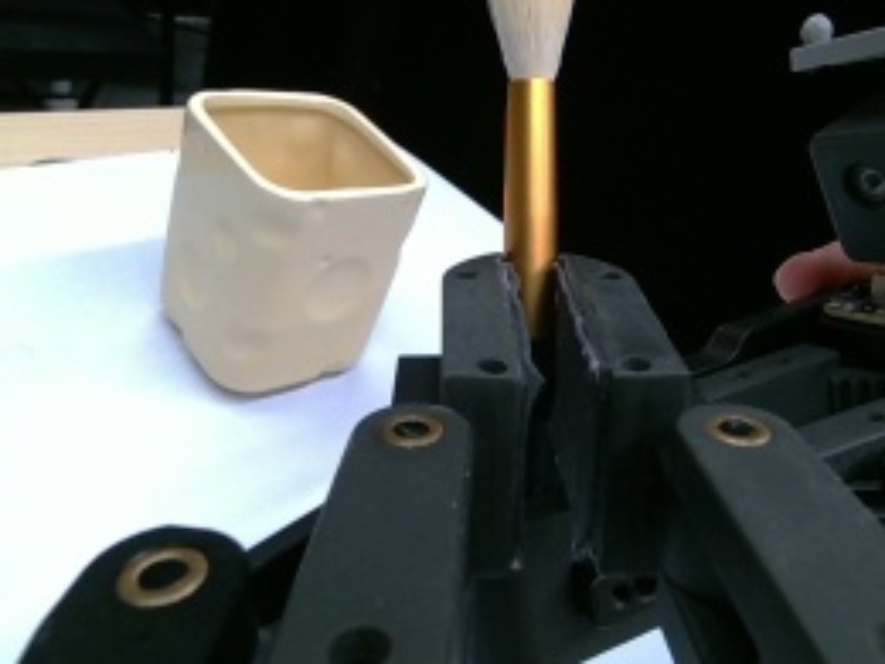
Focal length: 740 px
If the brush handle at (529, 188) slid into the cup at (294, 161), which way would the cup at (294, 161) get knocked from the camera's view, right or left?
left
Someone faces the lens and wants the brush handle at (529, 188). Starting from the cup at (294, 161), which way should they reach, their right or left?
left
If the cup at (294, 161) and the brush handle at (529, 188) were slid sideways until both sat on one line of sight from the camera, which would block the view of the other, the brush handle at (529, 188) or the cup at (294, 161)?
the brush handle
